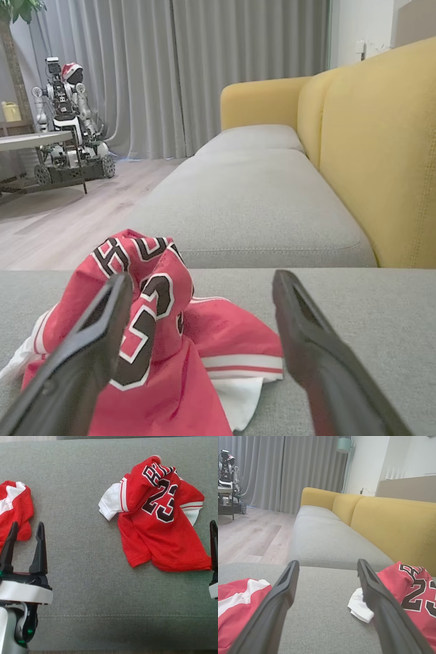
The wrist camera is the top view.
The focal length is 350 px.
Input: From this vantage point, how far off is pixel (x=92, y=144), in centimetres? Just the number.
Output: 311
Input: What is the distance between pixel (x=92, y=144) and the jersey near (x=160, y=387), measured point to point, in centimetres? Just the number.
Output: 318
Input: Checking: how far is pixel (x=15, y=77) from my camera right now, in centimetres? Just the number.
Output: 325
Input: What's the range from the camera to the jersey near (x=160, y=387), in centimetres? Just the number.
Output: 22
